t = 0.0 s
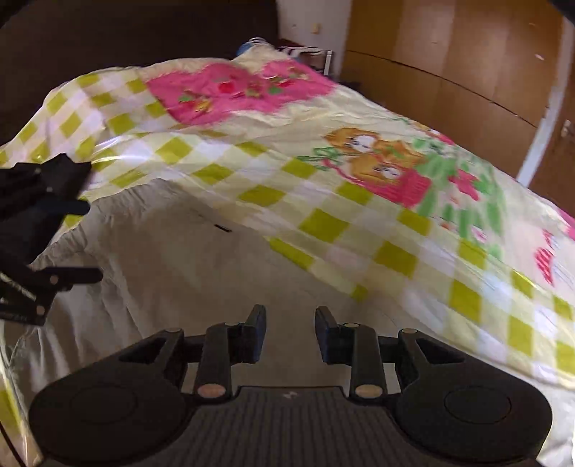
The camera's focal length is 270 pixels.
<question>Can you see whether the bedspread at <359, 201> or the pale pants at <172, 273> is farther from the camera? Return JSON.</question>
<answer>{"result": "bedspread"}</answer>
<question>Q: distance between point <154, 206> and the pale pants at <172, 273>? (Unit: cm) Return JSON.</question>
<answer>{"result_cm": 13.8}</answer>
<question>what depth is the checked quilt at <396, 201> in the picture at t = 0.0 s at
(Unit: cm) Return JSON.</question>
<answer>{"result_cm": 44.0}</answer>
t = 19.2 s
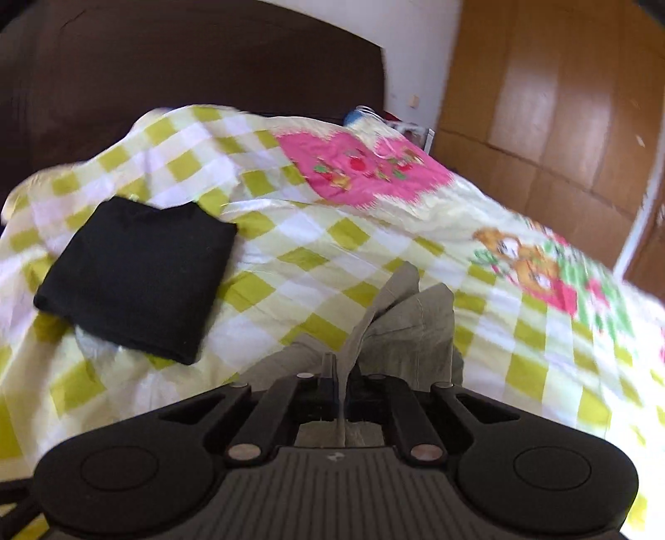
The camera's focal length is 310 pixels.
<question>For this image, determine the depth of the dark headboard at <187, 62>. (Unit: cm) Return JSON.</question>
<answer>{"result_cm": 59.1}</answer>
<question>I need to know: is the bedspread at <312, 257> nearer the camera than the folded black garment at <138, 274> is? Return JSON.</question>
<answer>{"result": false}</answer>
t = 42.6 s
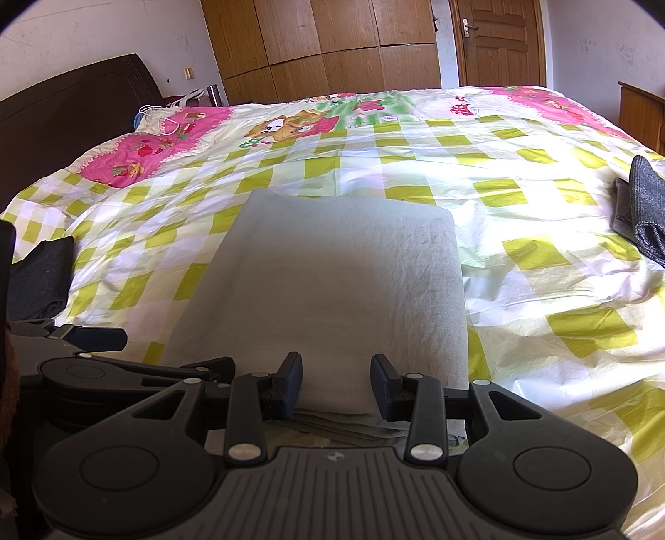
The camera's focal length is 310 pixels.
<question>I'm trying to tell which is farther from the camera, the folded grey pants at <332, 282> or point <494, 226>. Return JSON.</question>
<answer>{"result": "point <494, 226>"}</answer>
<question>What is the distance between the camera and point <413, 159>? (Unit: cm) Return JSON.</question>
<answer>{"result_cm": 40.9}</answer>
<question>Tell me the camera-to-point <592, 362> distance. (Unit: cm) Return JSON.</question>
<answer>{"result_cm": 13.4}</answer>
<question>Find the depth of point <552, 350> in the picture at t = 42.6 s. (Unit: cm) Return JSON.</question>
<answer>{"result_cm": 15.4}</answer>
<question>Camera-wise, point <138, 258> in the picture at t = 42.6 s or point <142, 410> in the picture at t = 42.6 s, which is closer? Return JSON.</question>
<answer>{"result": "point <142, 410> in the picture at t = 42.6 s"}</answer>
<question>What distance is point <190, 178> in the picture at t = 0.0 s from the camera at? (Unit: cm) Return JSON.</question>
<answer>{"result_cm": 42.5}</answer>
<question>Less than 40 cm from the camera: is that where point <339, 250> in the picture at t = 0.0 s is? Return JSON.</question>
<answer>{"result": true}</answer>
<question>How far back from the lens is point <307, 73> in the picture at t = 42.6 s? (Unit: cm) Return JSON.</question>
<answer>{"result_cm": 191.8}</answer>
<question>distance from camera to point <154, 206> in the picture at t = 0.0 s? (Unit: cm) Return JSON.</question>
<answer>{"result_cm": 35.3}</answer>
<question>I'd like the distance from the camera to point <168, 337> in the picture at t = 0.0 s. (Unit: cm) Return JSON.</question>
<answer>{"result_cm": 8.1}</answer>
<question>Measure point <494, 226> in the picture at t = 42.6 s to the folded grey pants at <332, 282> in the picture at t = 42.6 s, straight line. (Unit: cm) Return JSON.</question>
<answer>{"result_cm": 18.0}</answer>
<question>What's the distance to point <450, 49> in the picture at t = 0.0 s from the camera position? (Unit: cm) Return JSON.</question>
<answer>{"result_cm": 125.0}</answer>
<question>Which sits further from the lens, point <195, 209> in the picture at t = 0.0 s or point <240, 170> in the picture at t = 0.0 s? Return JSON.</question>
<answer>{"result": "point <240, 170> in the picture at t = 0.0 s"}</answer>
